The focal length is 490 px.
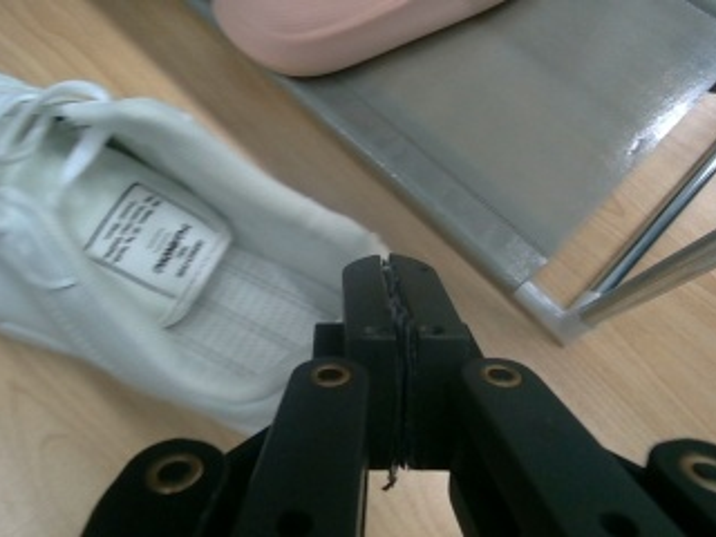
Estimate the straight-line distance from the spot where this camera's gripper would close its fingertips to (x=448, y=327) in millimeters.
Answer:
33

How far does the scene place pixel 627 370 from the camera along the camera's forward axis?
0.234m

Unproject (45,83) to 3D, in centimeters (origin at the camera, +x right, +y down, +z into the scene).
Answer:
(-18.2, -10.7, 27.5)

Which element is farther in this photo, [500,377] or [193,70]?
[193,70]

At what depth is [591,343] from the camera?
238 mm

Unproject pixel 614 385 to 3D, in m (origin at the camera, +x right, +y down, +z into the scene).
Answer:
(0.120, 0.055, 0.231)

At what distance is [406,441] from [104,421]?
18.3 centimetres

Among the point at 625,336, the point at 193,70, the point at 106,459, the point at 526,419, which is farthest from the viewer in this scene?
the point at 193,70

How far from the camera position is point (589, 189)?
26.6cm

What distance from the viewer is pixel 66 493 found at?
0.653 ft

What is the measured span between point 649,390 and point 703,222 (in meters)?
0.102

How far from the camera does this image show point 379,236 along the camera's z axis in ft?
0.827

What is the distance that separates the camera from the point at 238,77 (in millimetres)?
284

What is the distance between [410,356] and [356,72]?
0.246 metres

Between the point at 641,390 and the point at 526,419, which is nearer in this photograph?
the point at 526,419

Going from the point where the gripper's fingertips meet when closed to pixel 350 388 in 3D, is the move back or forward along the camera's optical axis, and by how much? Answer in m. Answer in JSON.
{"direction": "back", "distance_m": 0.045}

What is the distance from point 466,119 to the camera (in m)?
0.279

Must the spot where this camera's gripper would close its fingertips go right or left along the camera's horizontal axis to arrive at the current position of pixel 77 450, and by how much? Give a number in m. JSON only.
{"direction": "left", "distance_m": 0.127}

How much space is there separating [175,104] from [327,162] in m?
0.096

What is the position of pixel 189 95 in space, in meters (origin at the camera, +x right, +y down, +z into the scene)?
(-0.098, -0.100, 0.277)

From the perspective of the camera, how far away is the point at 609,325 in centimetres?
24.2

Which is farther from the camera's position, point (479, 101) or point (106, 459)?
point (479, 101)

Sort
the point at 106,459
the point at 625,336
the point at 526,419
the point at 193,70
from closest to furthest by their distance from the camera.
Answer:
the point at 526,419
the point at 106,459
the point at 625,336
the point at 193,70

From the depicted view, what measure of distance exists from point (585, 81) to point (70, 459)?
33.6 centimetres

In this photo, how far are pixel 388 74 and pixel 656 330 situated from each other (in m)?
0.200

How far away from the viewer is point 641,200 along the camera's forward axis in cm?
26.8

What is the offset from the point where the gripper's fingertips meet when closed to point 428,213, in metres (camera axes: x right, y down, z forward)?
(0.031, -0.035, 0.141)
